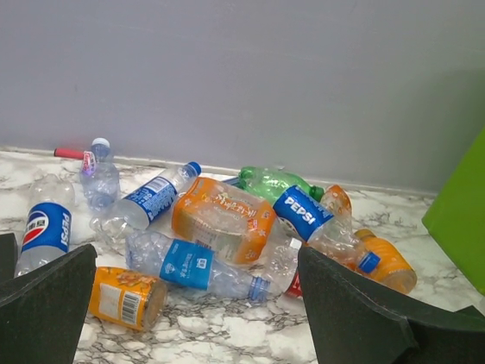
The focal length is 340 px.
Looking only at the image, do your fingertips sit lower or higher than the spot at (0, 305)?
Higher.
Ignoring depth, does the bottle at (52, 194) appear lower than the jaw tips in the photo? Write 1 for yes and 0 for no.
0.
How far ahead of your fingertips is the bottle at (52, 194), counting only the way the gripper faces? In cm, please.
24.6 cm.
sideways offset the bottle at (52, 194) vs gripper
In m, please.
Left: 0.221 m.
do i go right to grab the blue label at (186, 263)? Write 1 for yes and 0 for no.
0
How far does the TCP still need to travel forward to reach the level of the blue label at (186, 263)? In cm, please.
15.0 cm.
